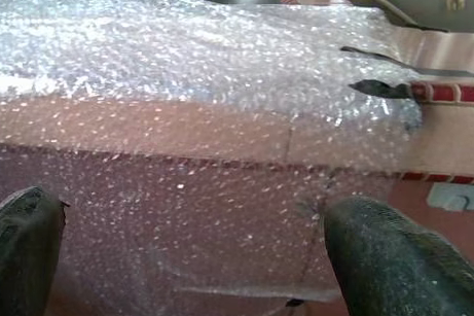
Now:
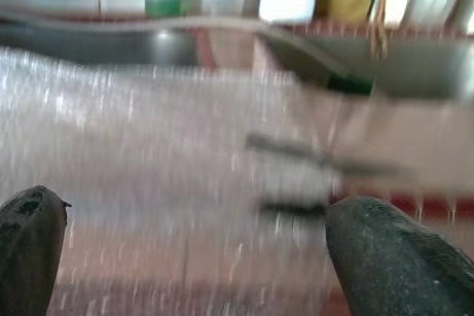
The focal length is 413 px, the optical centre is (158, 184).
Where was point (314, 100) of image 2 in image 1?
[395, 29]
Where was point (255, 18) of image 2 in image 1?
out of view
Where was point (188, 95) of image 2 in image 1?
[290, 20]
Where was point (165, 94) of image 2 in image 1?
[271, 18]
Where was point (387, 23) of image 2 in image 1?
out of view
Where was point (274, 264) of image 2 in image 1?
[364, 135]
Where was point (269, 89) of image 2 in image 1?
[358, 13]
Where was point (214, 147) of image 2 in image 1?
[316, 52]
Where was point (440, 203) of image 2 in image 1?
out of view
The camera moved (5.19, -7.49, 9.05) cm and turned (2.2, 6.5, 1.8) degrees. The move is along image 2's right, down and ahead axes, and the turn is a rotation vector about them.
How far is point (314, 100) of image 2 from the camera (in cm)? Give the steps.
Match in image 1: (395, 29)
Lens distortion: small
Without the rotation = (395, 29) rotated by (-2.2, -6.5, -1.8) degrees = (329, 49)
Shift in y = 49 - 100 = -51 px
Pixels from centre = 49 - 184 = -135 px
Depth = (focal length * move down - pixels from centre * move ahead) / shift = (413 * (-7.49) - (-135) * 9.05) / (-51) = (-3093.37 - (-1221.75)) / (-51) = -1871.62 / (-51) = 36.7 cm
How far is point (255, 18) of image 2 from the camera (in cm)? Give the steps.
Match in image 1: out of view, so can't triangulate
Depth by eye ≈ 67.1 cm
